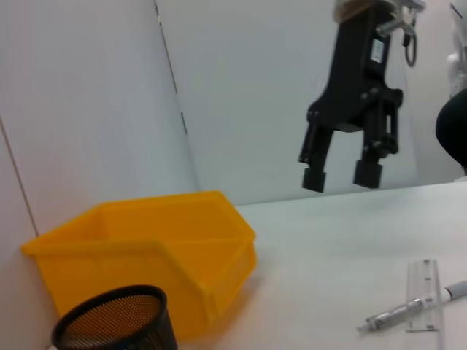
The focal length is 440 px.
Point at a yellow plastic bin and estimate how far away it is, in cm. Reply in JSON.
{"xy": [185, 244], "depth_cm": 56.0}
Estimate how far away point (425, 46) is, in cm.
195.7
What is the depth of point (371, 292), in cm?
46.6
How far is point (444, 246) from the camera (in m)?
0.527
